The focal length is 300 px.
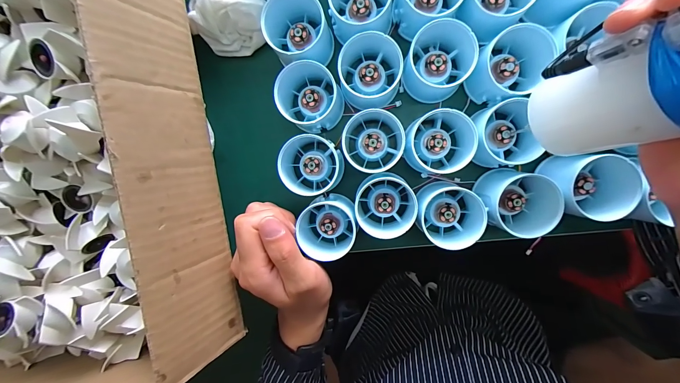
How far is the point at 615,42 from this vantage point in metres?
0.135

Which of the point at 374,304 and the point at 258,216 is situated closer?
the point at 258,216

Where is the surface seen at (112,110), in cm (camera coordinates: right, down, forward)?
(-14.5, -5.2, 19.0)

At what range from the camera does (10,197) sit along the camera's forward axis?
8.90 inches

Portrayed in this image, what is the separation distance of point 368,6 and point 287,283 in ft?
0.786

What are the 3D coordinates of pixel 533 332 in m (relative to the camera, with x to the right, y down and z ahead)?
(0.280, 0.203, 0.431)

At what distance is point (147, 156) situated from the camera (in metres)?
0.207

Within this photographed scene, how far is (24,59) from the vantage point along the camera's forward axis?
0.203m

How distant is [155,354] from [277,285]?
0.299 feet

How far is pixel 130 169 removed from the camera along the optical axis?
0.639 ft

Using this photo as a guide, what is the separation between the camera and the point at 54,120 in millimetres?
190

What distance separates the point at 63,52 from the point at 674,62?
32.8 centimetres

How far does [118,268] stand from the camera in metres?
0.230

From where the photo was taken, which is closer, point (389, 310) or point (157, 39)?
point (157, 39)

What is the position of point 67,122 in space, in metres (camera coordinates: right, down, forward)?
(-0.178, -0.045, 0.195)

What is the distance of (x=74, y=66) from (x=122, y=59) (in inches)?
1.39

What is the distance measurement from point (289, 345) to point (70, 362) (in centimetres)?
20.3

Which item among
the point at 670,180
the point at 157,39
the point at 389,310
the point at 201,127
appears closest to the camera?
the point at 670,180

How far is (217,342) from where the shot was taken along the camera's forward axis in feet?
0.801

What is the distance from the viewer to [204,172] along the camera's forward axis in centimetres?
24.8

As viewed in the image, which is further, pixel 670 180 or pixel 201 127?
pixel 201 127

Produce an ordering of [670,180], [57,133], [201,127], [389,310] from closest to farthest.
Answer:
[670,180] < [57,133] < [201,127] < [389,310]

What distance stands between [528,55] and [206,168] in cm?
29.1
